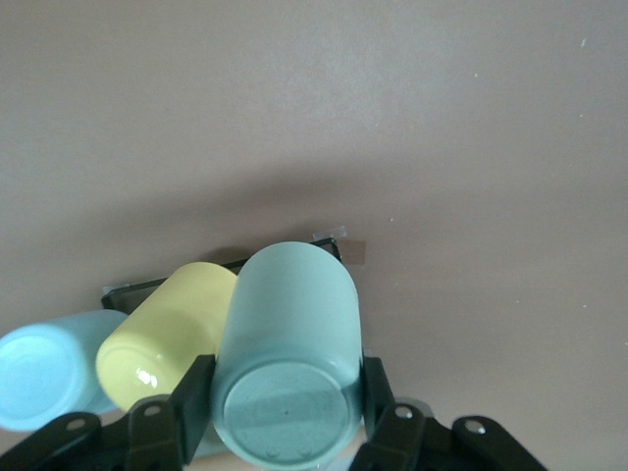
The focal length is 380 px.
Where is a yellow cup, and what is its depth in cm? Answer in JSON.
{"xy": [147, 355], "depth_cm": 19.0}
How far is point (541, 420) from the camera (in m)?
0.403
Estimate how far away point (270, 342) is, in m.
0.133
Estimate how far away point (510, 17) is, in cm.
29.8
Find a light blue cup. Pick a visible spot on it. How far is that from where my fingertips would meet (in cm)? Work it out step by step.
Where the fingertips would meet: pixel (291, 375), depth ≈ 16.4 cm
Light blue cup: pixel (287, 392), depth ≈ 13.0 cm
Ahead = object depth − fingertip depth = 13.0 − 16.4 = -3.4 cm
Right of the fingertips ≈ 0.1 cm
Down from the fingertips ≈ -0.7 cm
Total distance = √(ahead² + right² + down²) = √((-3.4)² + 0.1² + (-0.7)²) = 3.5 cm
